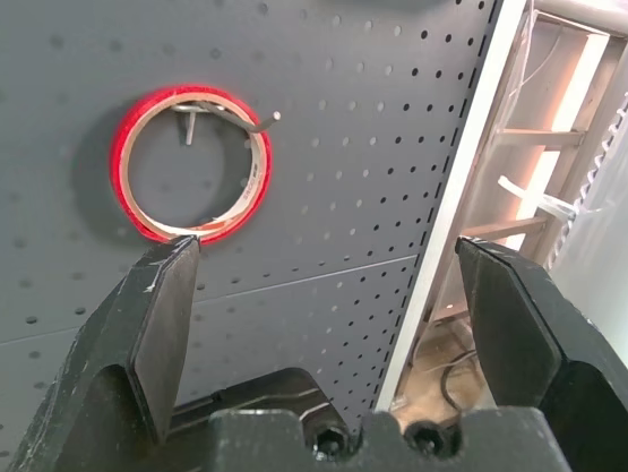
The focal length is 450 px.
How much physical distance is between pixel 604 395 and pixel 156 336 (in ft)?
0.261

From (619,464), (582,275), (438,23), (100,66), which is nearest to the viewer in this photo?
(619,464)

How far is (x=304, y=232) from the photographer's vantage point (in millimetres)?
323

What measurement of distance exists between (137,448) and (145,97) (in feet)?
0.595

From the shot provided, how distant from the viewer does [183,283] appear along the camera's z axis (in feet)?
0.355

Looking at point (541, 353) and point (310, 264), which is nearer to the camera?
point (541, 353)

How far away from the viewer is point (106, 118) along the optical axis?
216 mm

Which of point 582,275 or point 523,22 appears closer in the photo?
point 523,22

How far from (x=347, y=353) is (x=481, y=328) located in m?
0.315

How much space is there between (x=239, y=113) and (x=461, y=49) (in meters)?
0.183

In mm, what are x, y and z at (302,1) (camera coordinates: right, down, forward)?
(-6, -130, 244)

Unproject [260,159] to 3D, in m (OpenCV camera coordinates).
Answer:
(-0.031, -0.046, 0.263)

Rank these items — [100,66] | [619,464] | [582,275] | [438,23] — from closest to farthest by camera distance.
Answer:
1. [619,464]
2. [100,66]
3. [438,23]
4. [582,275]

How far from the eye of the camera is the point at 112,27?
0.200 meters

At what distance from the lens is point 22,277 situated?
226mm

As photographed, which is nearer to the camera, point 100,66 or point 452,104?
point 100,66

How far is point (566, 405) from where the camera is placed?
8.2 centimetres

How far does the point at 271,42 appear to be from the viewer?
0.245m

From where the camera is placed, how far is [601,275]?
0.474m

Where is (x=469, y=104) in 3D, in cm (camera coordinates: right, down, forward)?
(12.3, -10.5, 35.9)

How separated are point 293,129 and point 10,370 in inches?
8.51

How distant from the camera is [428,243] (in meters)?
0.412

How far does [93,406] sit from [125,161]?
17.2 cm
